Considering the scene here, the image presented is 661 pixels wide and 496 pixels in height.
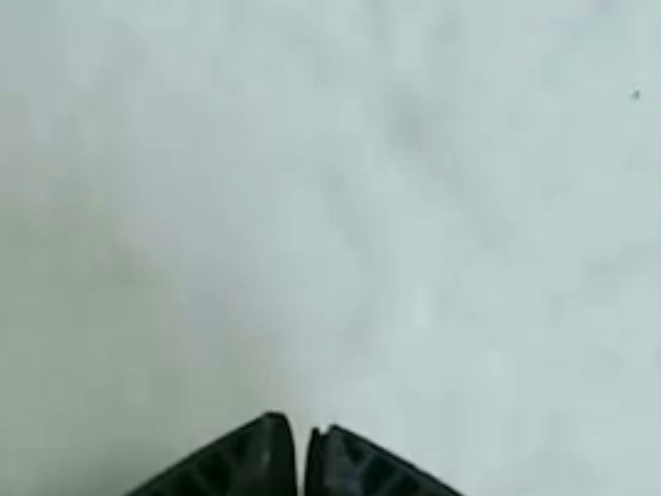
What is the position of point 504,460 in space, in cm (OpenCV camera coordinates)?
(2.4, 2.9, 14.8)

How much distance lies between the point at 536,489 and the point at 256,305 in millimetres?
45

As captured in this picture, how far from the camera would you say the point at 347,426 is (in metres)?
0.147

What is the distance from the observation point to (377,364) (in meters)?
0.148

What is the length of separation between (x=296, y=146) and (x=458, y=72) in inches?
1.00

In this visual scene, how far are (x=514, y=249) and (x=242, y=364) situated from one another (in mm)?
41

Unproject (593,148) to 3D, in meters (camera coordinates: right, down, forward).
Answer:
(0.037, -0.014, 0.157)

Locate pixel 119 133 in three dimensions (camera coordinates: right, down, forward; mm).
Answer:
(-28, -15, 149)

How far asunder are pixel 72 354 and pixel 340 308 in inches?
1.40

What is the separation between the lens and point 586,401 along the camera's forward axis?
15.1 cm

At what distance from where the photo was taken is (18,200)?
14.6 cm

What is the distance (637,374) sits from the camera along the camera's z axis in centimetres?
15.3

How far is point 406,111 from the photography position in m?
0.154

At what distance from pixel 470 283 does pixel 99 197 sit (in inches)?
2.01

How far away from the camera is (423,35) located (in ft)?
0.510

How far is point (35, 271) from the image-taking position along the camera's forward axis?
145mm

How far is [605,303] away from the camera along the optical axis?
0.505 ft

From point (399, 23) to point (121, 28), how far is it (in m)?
0.038
